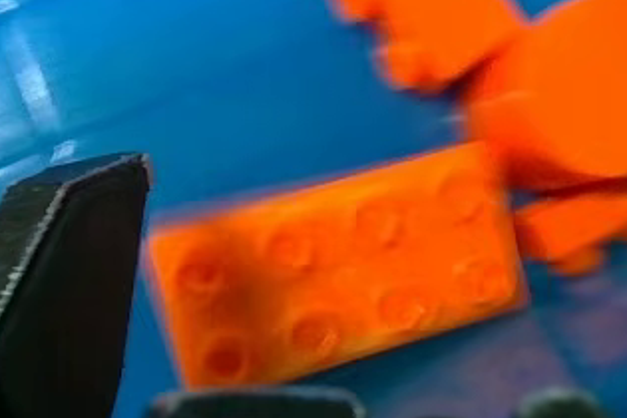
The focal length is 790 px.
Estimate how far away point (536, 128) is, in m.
0.121
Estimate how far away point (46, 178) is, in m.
0.081
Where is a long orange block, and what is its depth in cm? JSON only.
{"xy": [602, 90], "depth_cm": 12.4}
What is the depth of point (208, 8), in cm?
14.0
